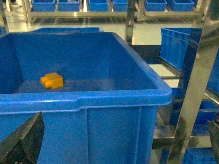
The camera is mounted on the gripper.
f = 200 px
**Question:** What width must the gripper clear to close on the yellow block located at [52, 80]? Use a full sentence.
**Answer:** A grasp on the yellow block located at [52, 80] requires a jaw opening of about 6.8 centimeters.

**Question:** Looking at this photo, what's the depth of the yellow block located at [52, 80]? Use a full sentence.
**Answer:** The yellow block located at [52, 80] sits 63.3 centimeters from the camera.

